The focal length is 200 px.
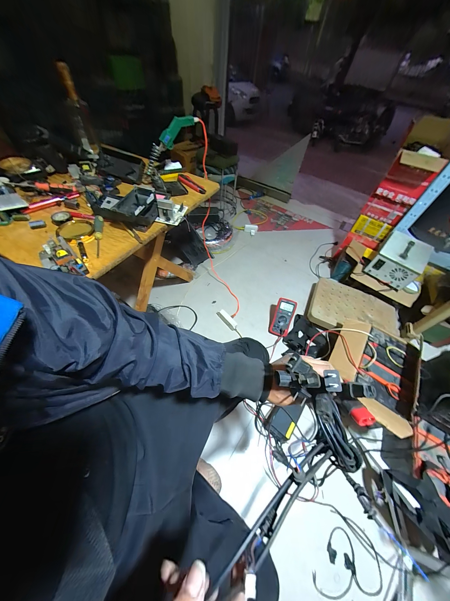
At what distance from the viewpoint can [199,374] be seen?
0.320m

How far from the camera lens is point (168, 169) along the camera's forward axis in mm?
781

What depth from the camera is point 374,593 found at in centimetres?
55.9

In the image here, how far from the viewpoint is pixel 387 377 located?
73.8 cm

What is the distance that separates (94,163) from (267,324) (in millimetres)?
963

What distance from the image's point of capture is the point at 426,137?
0.989 meters

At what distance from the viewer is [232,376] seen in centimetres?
33.5

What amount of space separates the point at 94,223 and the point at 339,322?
105.1 cm

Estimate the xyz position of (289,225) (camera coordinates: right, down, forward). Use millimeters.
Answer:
(515, -591, 1608)

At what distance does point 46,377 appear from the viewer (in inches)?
8.50

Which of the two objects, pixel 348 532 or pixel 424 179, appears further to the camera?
pixel 424 179

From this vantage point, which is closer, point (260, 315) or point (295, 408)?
point (295, 408)

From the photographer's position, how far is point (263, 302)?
1.147 m

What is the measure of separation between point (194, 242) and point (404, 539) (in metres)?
1.451

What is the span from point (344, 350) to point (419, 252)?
63.8cm

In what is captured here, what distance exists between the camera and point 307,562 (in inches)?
23.44

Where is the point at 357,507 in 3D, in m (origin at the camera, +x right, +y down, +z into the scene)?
(0.427, 0.668, 0.656)

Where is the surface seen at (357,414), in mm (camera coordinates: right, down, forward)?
(177, 152, 272)

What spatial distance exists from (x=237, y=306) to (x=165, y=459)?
0.809 m

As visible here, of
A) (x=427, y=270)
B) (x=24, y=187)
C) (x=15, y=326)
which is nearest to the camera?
(x=15, y=326)

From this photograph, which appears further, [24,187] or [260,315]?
[260,315]

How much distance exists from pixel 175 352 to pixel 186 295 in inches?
32.83

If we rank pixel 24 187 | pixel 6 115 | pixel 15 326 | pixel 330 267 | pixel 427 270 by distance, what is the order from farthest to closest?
1. pixel 330 267
2. pixel 427 270
3. pixel 6 115
4. pixel 24 187
5. pixel 15 326
